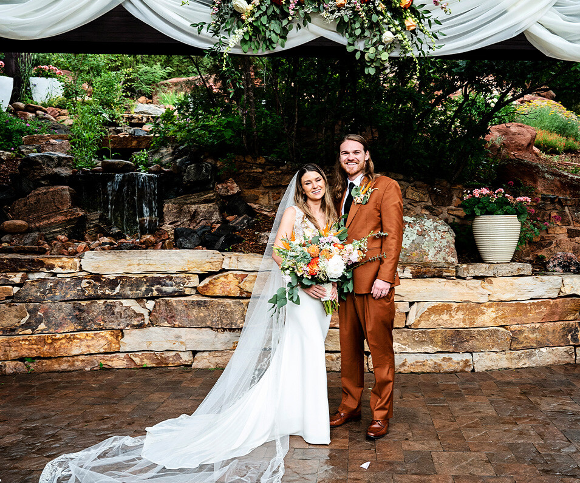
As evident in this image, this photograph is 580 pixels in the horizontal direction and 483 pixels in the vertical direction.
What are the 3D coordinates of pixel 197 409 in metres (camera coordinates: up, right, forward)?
(-1.22, -0.67, 3.83)

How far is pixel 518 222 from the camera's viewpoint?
5.56 meters

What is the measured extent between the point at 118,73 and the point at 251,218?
7.11 meters

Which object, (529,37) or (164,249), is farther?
(164,249)

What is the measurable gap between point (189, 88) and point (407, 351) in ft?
24.7

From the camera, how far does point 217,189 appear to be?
6850mm

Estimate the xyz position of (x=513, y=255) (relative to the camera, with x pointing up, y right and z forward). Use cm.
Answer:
(-17, 265, 627)

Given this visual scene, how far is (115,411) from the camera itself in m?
4.32

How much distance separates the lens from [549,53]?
4.31 m

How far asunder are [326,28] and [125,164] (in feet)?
14.0

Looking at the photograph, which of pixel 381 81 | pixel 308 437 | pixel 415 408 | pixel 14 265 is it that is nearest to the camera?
pixel 308 437

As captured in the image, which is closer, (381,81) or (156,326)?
(156,326)

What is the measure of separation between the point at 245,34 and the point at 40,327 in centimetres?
348

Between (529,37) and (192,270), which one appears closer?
(529,37)

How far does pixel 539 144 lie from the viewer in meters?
9.12

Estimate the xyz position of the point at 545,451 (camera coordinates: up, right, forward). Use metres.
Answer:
(-1.39, 1.69, 3.47)

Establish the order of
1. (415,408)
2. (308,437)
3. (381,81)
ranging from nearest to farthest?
(308,437)
(415,408)
(381,81)

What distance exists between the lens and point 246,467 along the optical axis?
3274 millimetres

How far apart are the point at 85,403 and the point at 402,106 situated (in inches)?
196

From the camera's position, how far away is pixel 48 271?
17.4 feet

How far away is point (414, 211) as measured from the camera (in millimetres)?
6607

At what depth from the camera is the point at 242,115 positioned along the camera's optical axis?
703 cm

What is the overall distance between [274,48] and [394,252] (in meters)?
1.79
